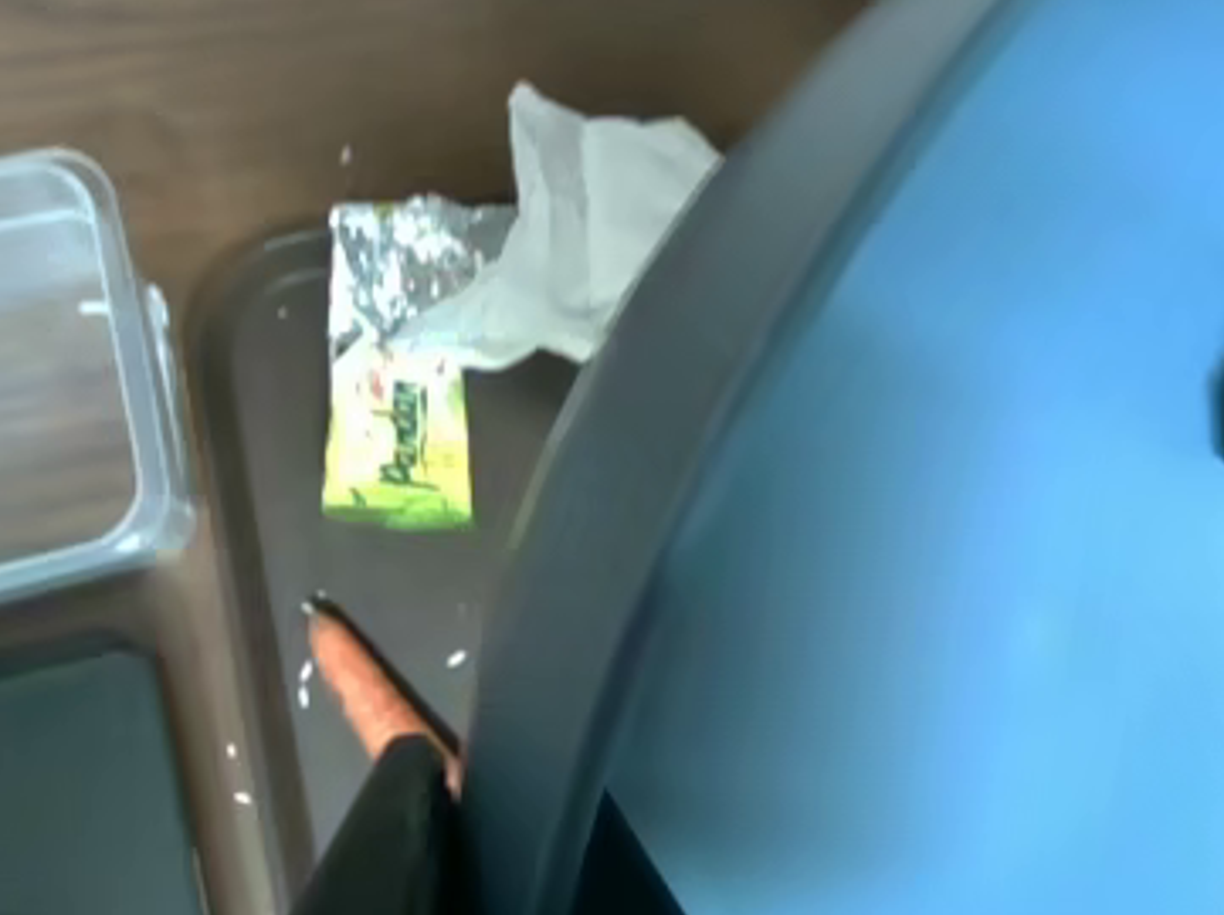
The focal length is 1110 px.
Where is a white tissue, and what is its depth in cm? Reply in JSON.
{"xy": [605, 167], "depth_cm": 41.4}
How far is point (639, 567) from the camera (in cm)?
6.9
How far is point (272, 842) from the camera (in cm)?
39.3
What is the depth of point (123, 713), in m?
0.401
